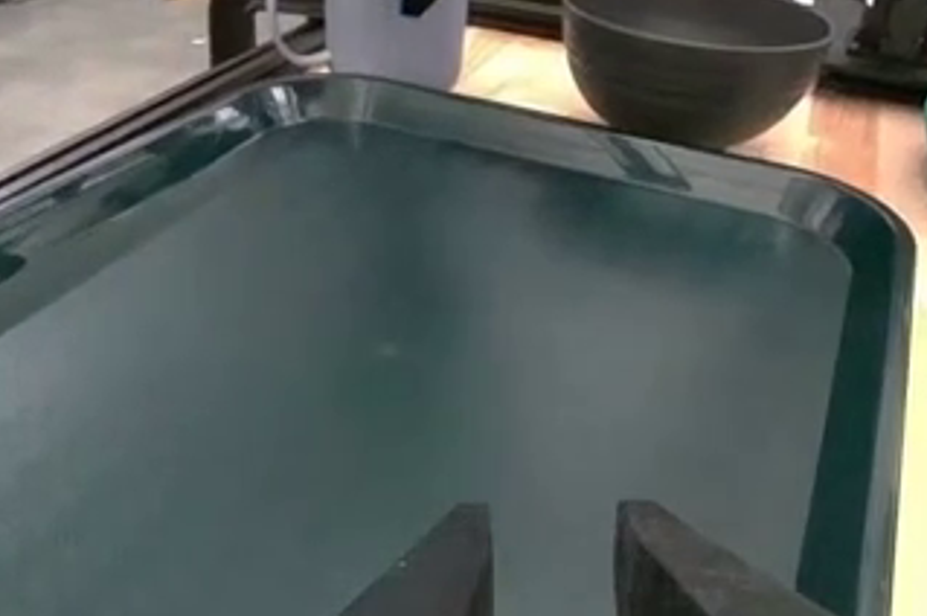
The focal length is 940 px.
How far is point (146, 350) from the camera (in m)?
0.340
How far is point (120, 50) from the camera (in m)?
3.051
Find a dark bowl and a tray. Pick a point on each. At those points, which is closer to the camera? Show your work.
Dark bowl: pixel (693, 53), depth ≈ 48.4 cm
Tray: pixel (15, 483), depth ≈ 28.0 cm
Depths: 28.0 < 48.4
Closer: tray
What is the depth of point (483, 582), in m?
0.087
